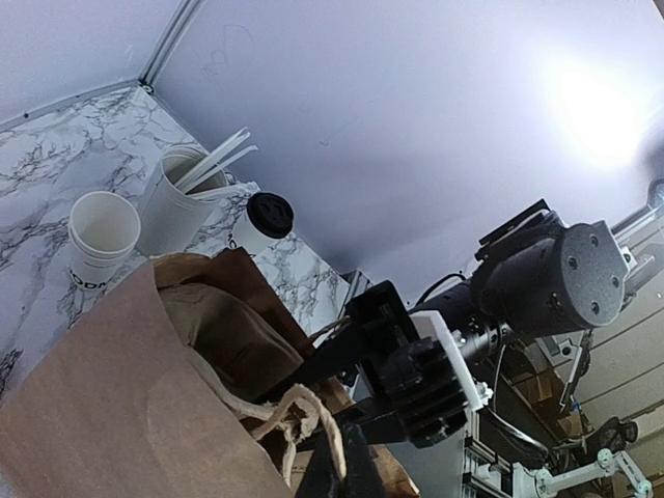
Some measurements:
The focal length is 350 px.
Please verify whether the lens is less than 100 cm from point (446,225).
Yes.

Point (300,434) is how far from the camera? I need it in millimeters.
174 mm.

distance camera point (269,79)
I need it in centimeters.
67.2 cm.

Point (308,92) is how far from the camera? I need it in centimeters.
67.2 cm.

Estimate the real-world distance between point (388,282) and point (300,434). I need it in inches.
4.0 in.

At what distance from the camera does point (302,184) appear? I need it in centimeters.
78.8 cm.

